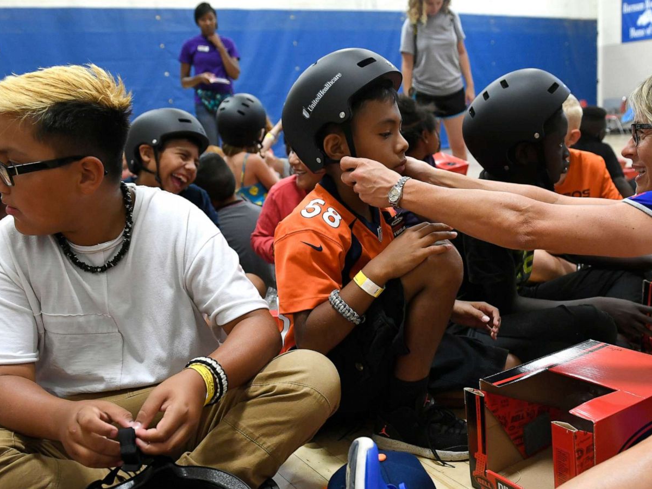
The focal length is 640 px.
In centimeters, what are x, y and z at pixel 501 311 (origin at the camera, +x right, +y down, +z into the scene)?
(63, 24, 228)

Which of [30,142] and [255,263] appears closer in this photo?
[30,142]

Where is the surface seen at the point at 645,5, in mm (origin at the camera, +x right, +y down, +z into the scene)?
(6026, -4512, 11838)

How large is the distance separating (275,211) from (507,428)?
61.9 inches

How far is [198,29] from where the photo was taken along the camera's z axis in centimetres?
828

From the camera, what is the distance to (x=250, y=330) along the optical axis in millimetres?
1552

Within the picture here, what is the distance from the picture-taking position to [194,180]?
11.2 feet

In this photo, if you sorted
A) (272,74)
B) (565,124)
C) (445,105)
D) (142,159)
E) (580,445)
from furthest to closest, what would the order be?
1. (272,74)
2. (445,105)
3. (142,159)
4. (565,124)
5. (580,445)

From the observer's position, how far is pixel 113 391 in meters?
1.65

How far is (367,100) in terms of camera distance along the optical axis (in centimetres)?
188

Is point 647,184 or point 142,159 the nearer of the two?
point 647,184

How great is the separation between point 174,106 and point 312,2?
2615 mm

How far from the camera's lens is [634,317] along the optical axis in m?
2.24

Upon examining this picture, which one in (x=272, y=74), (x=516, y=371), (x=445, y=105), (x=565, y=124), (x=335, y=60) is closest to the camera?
(x=516, y=371)

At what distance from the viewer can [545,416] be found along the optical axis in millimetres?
1691

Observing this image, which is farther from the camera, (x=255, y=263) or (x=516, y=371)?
(x=255, y=263)

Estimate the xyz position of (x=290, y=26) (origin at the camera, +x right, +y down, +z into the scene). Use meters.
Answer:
(-0.49, -3.02, 8.93)

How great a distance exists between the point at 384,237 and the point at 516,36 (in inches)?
404

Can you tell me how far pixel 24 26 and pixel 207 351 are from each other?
6.76 metres

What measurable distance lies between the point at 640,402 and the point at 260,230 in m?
1.93

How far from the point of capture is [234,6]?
8.47 m

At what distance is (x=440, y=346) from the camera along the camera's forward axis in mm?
2184

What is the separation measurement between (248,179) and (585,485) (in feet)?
10.3
